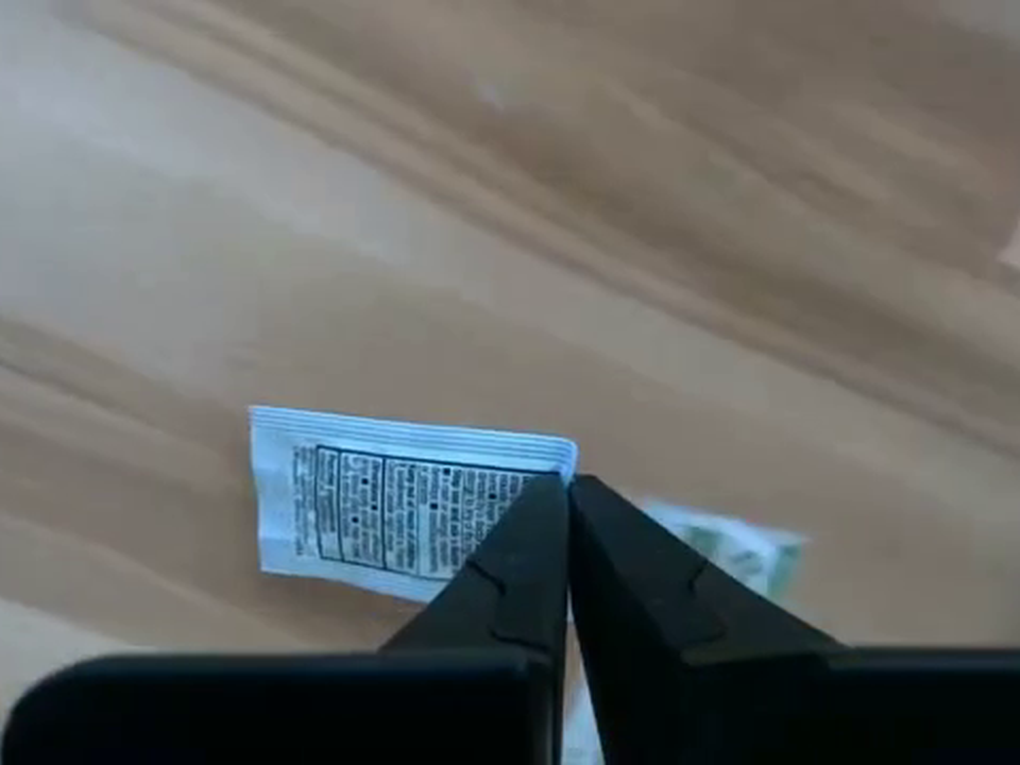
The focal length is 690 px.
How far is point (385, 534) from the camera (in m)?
0.12
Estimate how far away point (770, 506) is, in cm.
13.1
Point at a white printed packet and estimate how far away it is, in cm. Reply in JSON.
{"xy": [389, 491], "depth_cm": 12.3}
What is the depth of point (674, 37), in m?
0.12
